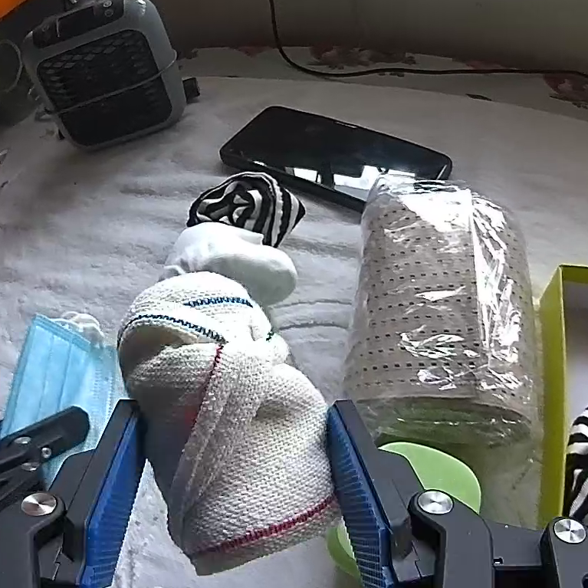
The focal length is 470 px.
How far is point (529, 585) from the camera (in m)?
0.060
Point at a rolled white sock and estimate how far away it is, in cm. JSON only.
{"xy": [234, 417], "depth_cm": 10.2}
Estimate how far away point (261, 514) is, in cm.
9.6
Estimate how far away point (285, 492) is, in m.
0.099
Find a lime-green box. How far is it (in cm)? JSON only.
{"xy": [553, 363], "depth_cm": 18.7}
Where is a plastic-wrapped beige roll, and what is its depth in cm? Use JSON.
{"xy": [441, 316], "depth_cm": 16.8}
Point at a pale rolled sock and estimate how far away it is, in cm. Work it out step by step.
Position in the image: (234, 258)
Opposite edges: (174, 246), (296, 280)
Size in the image = sqrt((296 - 174)^2 + (280 - 246)^2) = 127 px
Physical size: about 6.8 cm
Distance = focal length * physical size / size in the image = 470 * 6.8 / 127 = 25.2 cm
